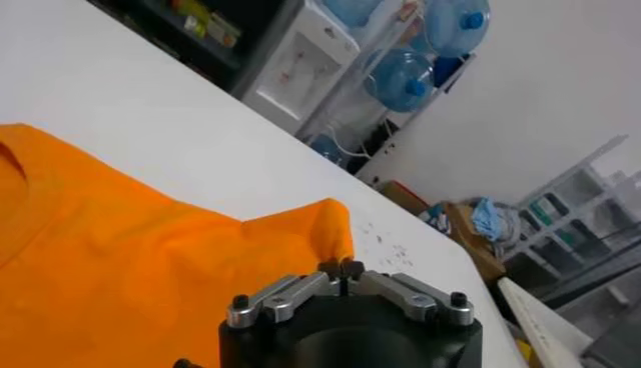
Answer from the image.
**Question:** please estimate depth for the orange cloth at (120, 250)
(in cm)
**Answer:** About 24.1 cm.

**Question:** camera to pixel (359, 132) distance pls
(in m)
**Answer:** About 2.051 m.

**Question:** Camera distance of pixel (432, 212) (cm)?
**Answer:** About 215.1 cm.

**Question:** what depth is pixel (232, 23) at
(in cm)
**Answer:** About 160.3 cm.

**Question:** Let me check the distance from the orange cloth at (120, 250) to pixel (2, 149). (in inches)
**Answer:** About 4.4 in.

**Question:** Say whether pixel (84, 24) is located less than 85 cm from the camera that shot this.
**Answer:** Yes.

